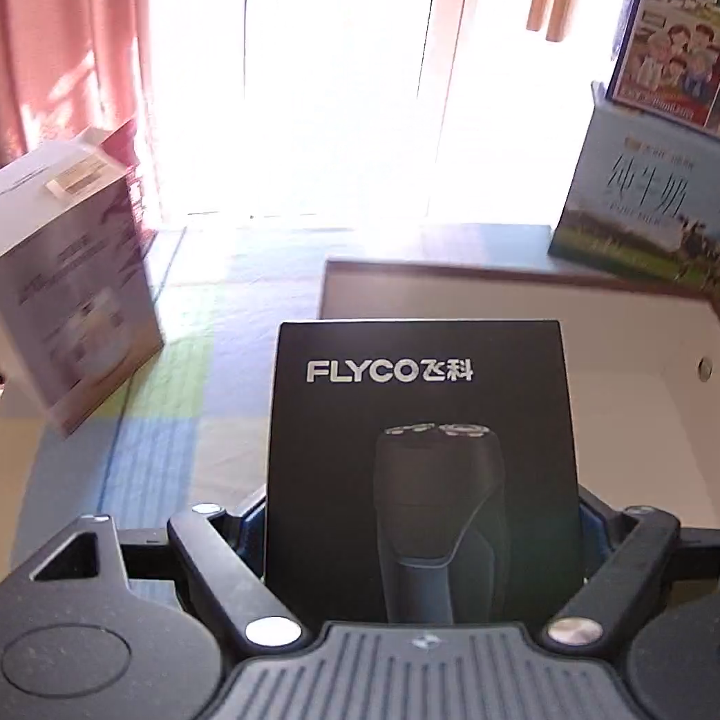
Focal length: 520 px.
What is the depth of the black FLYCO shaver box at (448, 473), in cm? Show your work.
Physical span ≈ 7.4 cm
Endpoints: (268, 473), (575, 473)
Span in the image = 575 - 268 = 307 px
Depth = focal length * physical span / span in the image = 520 * 7.4 / 307 = 12.5 cm
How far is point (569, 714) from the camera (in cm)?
4.5
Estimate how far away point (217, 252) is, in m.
0.54
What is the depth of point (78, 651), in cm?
4.7
